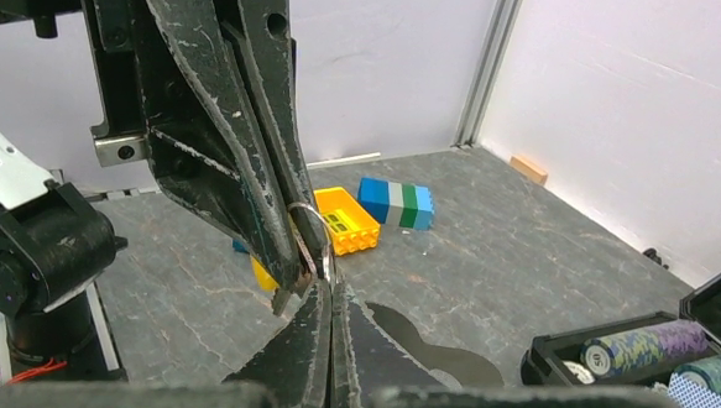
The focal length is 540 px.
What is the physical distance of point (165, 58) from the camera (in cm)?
17.8

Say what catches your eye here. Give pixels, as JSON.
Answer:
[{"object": "thin wire keyring", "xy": [309, 233]}]

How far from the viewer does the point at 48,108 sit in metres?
0.640

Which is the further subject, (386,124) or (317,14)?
(386,124)

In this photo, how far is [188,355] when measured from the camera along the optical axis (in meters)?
0.475

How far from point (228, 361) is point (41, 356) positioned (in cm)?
15.3

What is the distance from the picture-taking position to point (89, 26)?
6.89 inches

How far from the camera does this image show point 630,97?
798 millimetres

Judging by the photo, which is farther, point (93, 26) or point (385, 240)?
point (385, 240)

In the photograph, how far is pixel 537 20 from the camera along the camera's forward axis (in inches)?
35.73

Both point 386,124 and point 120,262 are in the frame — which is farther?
point 386,124

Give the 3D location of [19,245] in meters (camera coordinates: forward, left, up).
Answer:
(0.354, 0.234, -0.028)

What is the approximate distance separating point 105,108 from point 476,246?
586 mm

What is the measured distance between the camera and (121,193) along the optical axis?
0.699 metres

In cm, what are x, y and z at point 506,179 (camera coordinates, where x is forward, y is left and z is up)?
(90.9, -24.3, 3.9)

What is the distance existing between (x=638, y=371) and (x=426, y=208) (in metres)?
0.319

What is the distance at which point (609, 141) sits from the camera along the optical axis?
0.834 metres

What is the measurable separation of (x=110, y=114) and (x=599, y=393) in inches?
7.82
